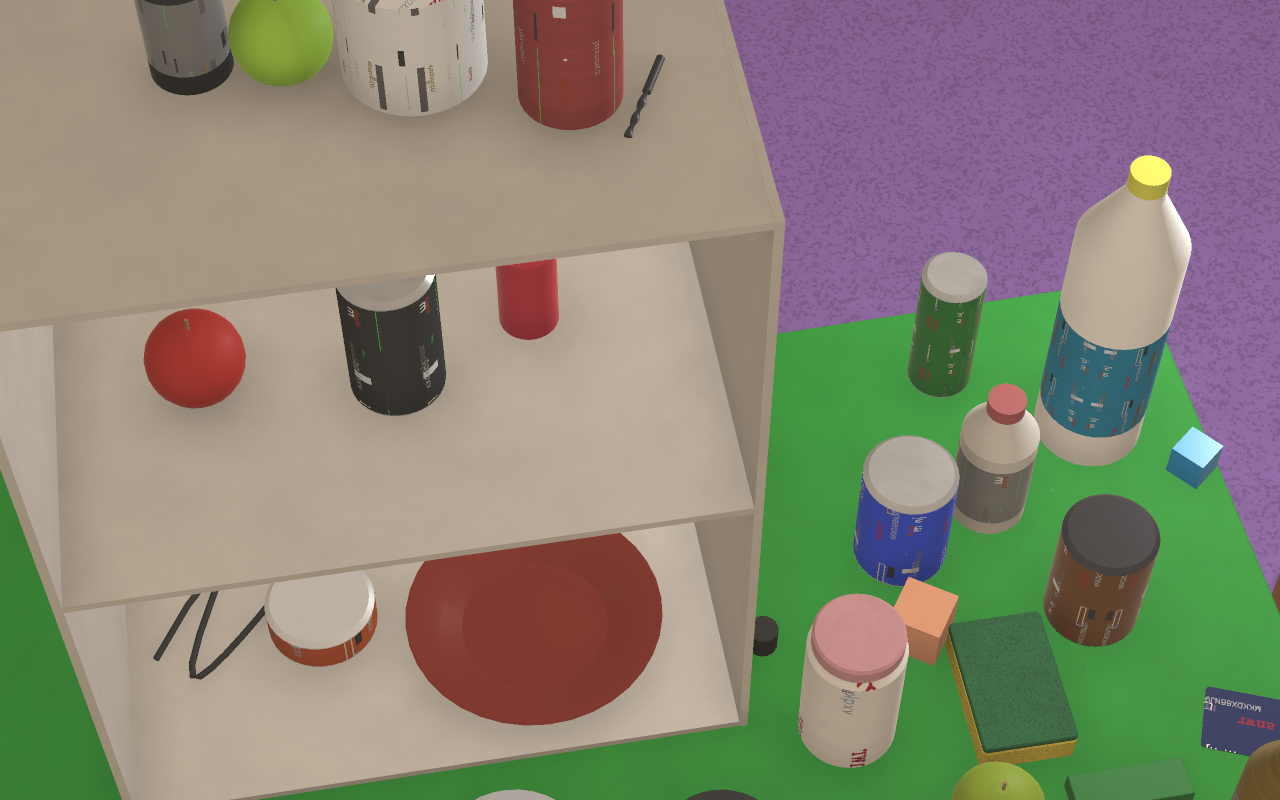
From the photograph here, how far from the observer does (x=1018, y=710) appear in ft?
5.87

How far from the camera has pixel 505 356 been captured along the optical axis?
1658 millimetres

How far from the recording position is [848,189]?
317.7 cm

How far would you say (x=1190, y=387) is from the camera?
9.769 ft

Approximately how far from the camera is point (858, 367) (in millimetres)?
2023

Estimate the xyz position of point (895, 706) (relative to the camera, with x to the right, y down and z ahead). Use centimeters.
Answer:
(18.7, 22.5, 174.5)

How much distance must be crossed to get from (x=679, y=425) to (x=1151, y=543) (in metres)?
0.40

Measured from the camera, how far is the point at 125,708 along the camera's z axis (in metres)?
1.78

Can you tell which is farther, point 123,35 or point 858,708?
point 858,708

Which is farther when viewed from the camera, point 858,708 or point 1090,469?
point 1090,469

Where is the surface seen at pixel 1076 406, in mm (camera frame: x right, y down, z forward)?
(350, 5, 1907)

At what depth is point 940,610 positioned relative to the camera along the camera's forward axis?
182.8cm

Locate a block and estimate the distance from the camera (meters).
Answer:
(1194, 457), 1.930 meters

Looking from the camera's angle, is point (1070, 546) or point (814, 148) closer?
point (1070, 546)

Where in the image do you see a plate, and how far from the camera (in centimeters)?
(535,627), 185.5 centimeters

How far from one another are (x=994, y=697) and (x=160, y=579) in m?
0.64

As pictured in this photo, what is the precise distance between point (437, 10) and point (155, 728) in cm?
71.2

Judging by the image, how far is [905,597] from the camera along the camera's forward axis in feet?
6.02

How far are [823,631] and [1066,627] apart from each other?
0.807 feet
